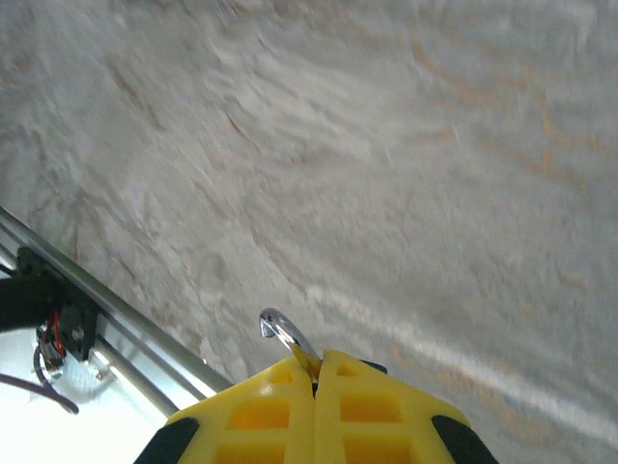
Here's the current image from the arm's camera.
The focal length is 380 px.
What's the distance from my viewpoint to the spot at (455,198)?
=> 18.1 centimeters, roughly.
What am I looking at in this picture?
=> A yellow two-fingered gripper is holding a curved, shiny metal piece over a grey, marble-patterned surface, with metal rails and some wiring at the left.
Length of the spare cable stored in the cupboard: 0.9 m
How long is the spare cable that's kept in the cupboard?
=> 0.9 m
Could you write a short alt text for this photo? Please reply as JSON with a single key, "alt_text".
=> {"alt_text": "Yellow gripper fingers holding a curved shiny metal piece above a grey marbled surface, with metal rails at the left"}
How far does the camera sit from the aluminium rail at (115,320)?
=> Its depth is about 37.2 centimeters.
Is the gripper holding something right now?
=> Yes, it is.
